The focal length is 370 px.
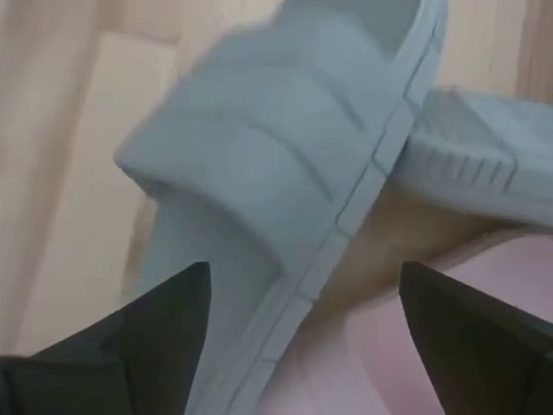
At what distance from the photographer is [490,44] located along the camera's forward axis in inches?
8.86

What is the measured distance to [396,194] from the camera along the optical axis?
20.6cm

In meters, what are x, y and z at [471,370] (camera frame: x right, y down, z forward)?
(0.040, 0.034, 0.076)

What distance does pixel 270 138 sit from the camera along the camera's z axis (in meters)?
0.117

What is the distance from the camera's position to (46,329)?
0.588 feet

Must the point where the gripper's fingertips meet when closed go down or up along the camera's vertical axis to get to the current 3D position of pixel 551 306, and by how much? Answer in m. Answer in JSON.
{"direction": "down", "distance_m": 0.035}

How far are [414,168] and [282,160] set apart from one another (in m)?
0.060

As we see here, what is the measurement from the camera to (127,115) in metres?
0.196

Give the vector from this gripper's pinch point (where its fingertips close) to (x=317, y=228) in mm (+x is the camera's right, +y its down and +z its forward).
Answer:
(3, -12, 17)

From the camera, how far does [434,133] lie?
0.476 feet

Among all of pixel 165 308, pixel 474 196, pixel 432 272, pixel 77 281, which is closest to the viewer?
pixel 165 308

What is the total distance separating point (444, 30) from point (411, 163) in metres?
0.051

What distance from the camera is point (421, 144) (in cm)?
14.2

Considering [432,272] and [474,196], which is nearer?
[432,272]

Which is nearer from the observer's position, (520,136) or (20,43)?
(520,136)

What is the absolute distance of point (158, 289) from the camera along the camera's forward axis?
0.084m

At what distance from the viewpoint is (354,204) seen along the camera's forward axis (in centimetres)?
13.1

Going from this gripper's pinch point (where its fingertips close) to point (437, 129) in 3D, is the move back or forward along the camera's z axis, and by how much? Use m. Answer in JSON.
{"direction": "forward", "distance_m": 0.039}

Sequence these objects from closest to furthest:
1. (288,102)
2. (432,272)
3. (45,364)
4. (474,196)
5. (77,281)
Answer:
(45,364), (432,272), (288,102), (474,196), (77,281)

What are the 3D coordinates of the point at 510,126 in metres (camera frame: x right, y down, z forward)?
(0.098, -0.034, 0.154)

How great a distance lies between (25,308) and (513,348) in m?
0.201

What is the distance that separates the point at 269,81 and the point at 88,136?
118mm

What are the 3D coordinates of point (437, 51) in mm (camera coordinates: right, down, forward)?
(60, -58, 138)

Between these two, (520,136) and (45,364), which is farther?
(520,136)

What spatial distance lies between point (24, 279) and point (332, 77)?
0.564ft

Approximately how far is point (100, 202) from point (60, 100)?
5.8 centimetres

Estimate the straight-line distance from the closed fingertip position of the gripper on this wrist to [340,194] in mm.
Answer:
32
